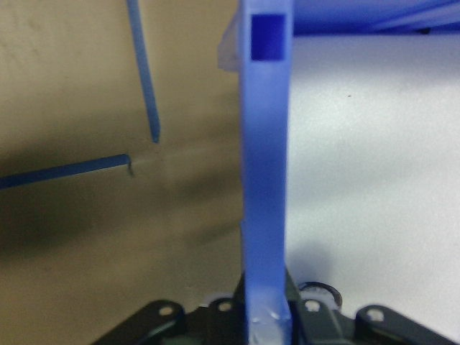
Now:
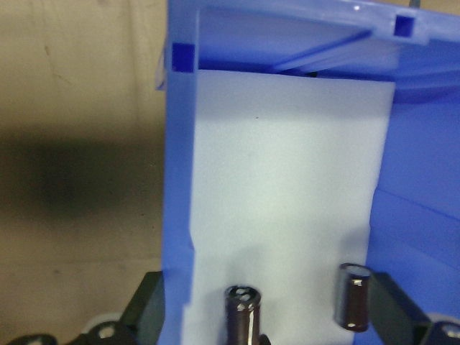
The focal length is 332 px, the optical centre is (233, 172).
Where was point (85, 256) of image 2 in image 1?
out of view
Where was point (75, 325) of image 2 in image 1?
out of view
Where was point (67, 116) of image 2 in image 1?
[122, 265]
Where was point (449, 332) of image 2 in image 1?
on the gripper
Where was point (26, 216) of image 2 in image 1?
out of view
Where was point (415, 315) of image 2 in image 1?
on the gripper
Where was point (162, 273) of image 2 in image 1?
on the gripper
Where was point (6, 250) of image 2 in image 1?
out of view
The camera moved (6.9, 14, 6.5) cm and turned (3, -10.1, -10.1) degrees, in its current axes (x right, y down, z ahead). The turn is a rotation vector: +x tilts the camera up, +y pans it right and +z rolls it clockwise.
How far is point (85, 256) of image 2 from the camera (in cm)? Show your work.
In image 1: out of view, so can't triangulate
Depth ≈ 29.7 cm
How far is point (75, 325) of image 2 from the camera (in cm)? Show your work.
In image 1: out of view, so can't triangulate
Depth ≈ 30.7 cm
